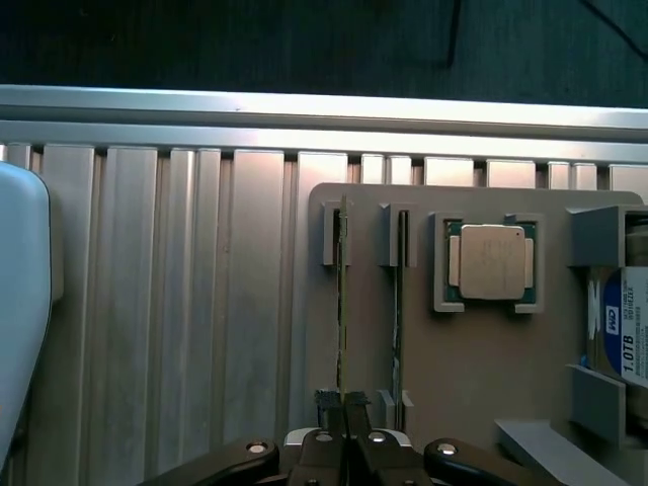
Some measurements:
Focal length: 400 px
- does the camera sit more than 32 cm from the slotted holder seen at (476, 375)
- No.
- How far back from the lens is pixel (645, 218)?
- 20.6 cm.
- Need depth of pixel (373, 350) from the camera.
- 23.8 cm.
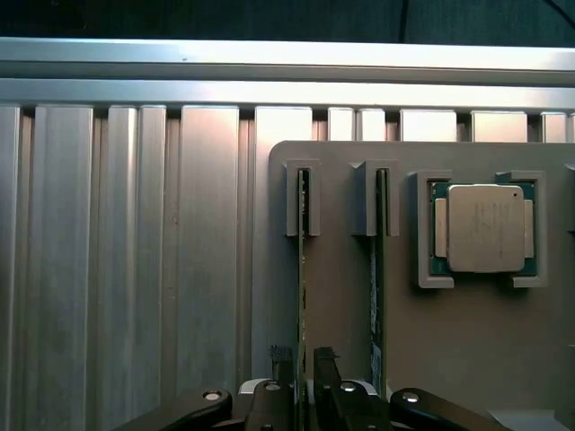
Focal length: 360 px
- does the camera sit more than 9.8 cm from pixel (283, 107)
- Yes.
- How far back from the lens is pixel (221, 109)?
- 19.3 cm.
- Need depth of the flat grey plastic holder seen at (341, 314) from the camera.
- 18.2 cm.
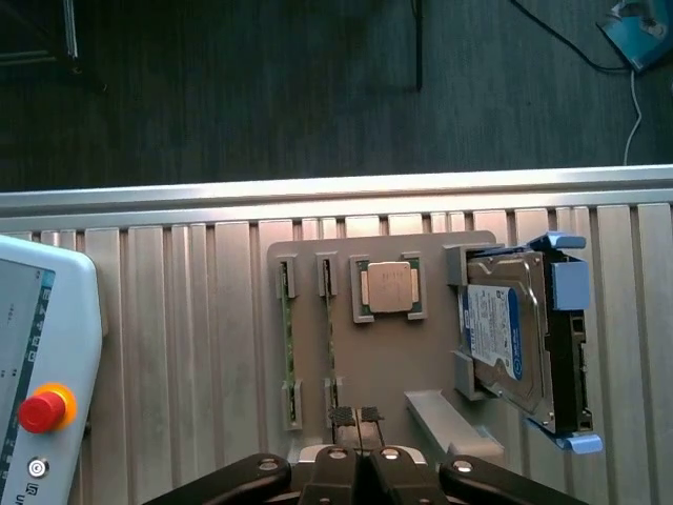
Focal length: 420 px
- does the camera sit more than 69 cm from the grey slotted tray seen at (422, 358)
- No.
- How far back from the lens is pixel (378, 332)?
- 37.1 cm.
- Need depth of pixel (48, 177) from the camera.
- 119.8 cm.
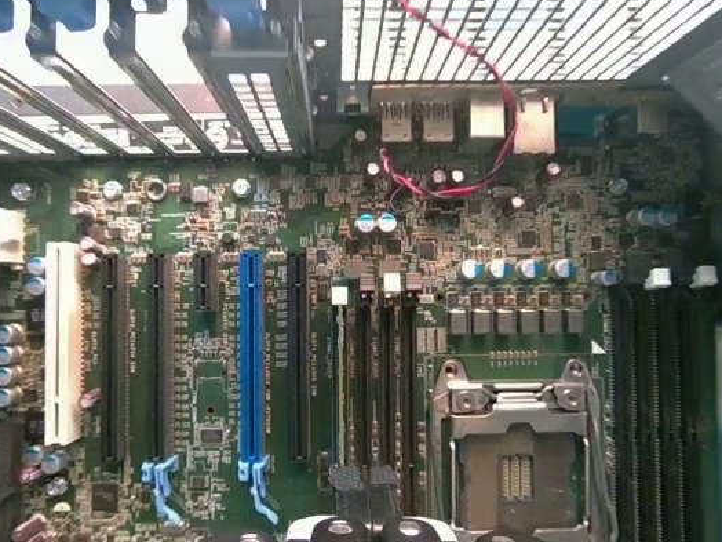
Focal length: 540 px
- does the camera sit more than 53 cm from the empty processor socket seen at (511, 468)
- No.
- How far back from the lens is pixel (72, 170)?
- 24.2 cm.
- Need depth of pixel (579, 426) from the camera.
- 24.0 cm.
